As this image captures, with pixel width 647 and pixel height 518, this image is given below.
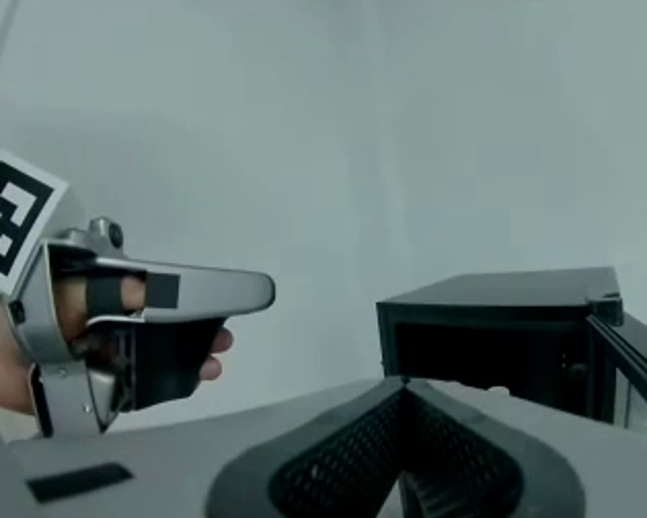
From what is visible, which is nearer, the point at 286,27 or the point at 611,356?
the point at 611,356

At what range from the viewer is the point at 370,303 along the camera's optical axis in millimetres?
929

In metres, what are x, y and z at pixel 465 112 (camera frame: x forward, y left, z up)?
(0.680, -0.348, 0.380)

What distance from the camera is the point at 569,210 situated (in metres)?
0.523

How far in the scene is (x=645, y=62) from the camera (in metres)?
0.338

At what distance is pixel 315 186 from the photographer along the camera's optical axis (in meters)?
0.902

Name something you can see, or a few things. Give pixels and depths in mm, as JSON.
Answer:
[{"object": "fridge", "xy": [504, 323], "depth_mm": 360}]

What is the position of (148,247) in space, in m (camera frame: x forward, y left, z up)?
(0.642, 0.364, 0.019)

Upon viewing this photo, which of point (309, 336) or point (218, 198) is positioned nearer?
point (218, 198)

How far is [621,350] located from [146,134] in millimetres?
849

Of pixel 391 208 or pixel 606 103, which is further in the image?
pixel 391 208

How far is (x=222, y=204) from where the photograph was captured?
0.742 meters

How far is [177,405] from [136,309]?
1.963ft

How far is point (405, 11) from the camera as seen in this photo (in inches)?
30.35

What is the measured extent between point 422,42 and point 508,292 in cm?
75.9

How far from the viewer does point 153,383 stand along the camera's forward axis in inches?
8.27

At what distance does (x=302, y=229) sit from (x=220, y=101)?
1.286 ft

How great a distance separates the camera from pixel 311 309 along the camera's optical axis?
2.854ft
